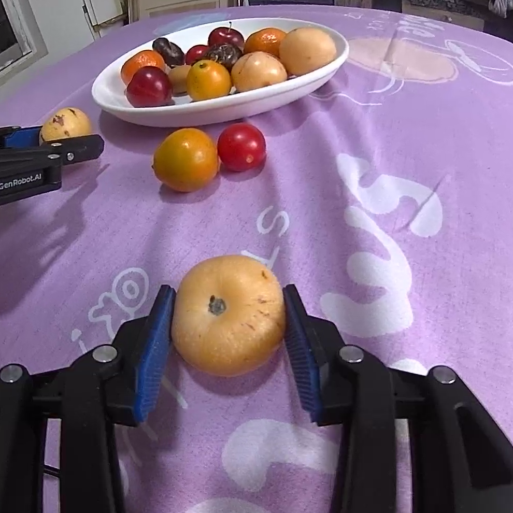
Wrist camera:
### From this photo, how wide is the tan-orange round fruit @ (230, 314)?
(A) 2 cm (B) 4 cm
B

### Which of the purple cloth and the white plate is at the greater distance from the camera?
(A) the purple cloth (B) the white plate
B

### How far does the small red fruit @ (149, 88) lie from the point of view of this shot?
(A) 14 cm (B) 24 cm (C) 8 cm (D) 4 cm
B

